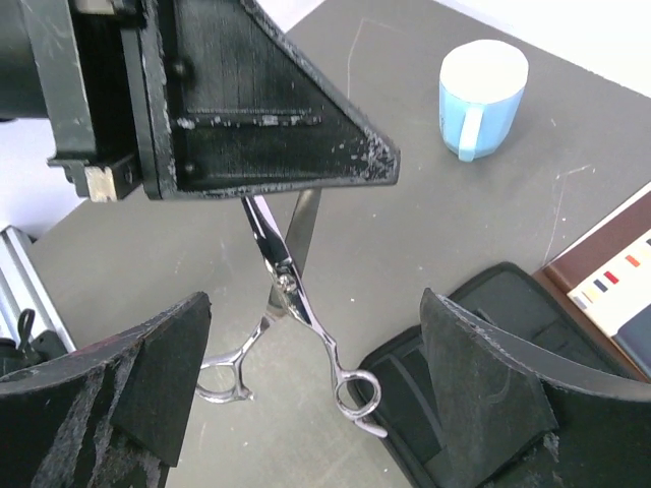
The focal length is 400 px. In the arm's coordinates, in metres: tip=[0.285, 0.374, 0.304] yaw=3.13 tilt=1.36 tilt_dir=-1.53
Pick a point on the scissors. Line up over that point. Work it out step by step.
Scissors: pixel (288, 299)
Spot straight below the gripper: (374, 394)
Gap right in the image ≈ -0.013 m
Gap up in the image ≈ 0.006 m
Image right, in the arm's axes = (cos(yaw), sin(yaw)) = (cos(3.13), sin(3.13)) = (-1.000, 0.012)
Image up, in the arm's axes = (-sin(yaw), cos(yaw)) = (-0.012, -1.000)
Move = gap right × image right + gap up × image up = -0.013 × (-1.000, 0.012) + 0.006 × (-0.012, -1.000) = (0.013, -0.006) m
New position = tip + move = (0.285, 0.374) + (0.013, -0.006) = (0.298, 0.368) m
Length of the move = √(0.013² + (-0.006)²) = 0.014 m
Lined up already (within 0.02 m)? 0.014 < 0.02, so yes
